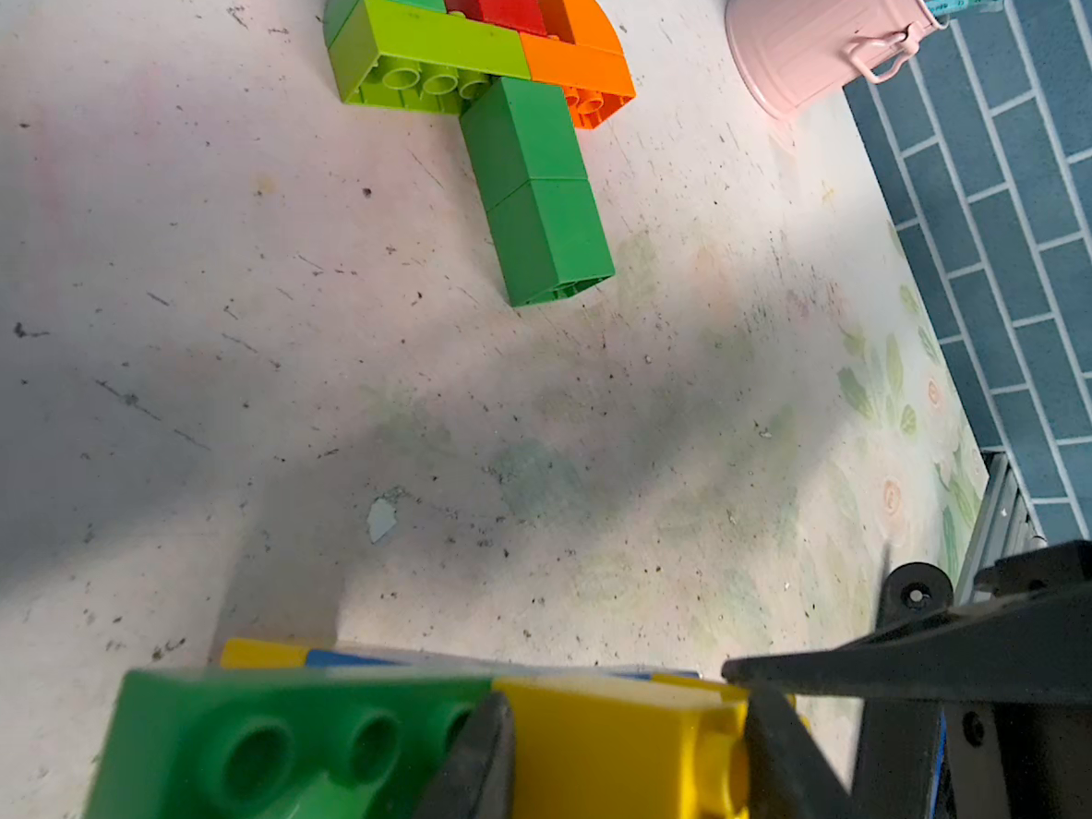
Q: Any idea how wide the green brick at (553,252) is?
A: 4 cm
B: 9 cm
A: A
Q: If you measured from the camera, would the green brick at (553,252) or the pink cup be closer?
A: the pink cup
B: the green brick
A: B
